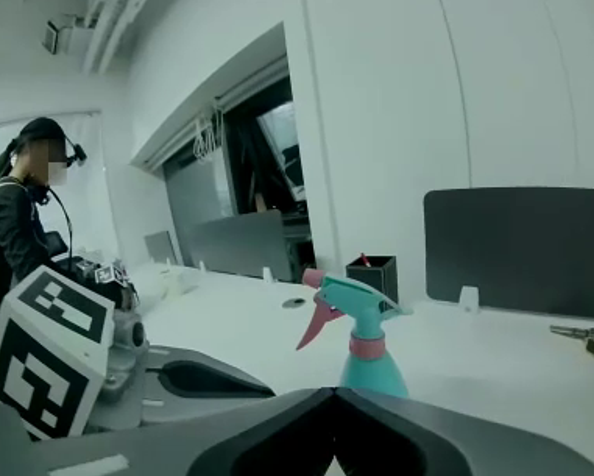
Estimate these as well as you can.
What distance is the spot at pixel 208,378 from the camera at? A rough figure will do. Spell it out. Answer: nineteen centimetres
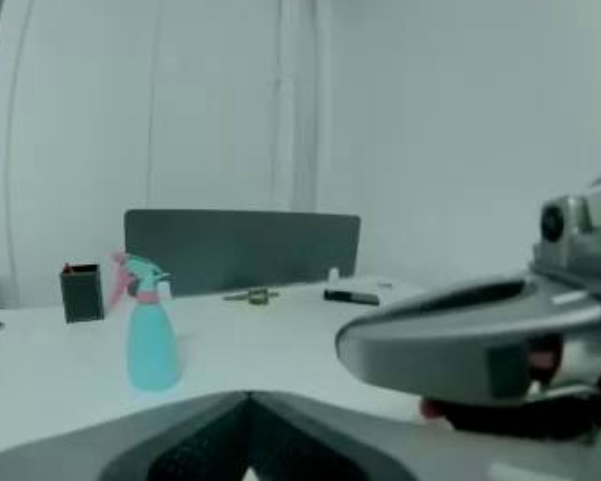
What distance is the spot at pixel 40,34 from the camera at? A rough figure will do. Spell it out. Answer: forty-eight centimetres
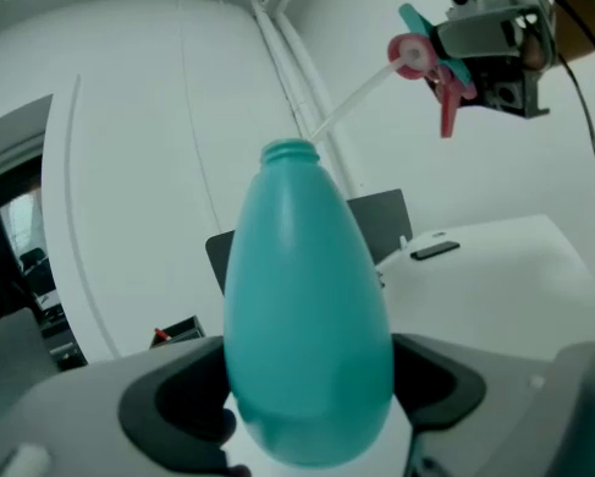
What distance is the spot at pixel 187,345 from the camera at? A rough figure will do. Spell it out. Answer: seven centimetres
